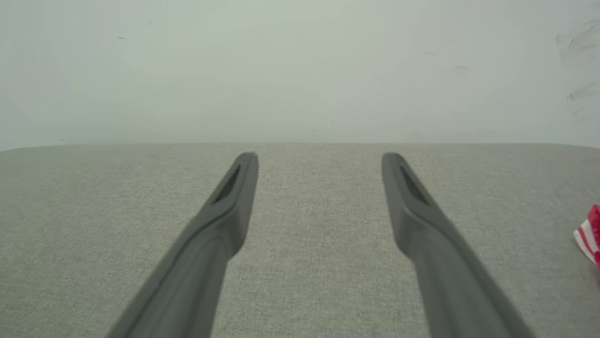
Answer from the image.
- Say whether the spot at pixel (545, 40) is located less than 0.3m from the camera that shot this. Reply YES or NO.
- NO
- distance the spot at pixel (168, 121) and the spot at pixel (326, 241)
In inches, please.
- 21.2in
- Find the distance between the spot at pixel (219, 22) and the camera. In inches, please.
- 22.0in
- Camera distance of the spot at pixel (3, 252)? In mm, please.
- 315mm
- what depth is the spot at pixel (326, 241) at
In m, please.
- 0.281m
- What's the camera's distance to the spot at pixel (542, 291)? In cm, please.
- 21.9cm
